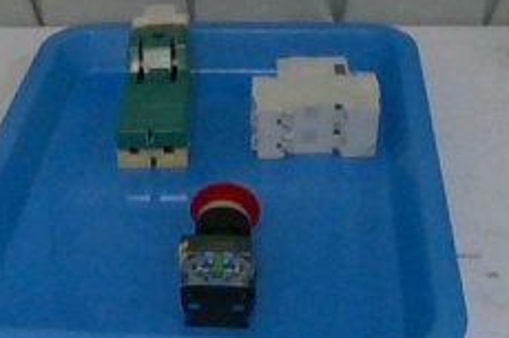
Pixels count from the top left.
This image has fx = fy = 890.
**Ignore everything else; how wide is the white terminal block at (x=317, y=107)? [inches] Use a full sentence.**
The white terminal block at (x=317, y=107) has a width of 3.0 inches.

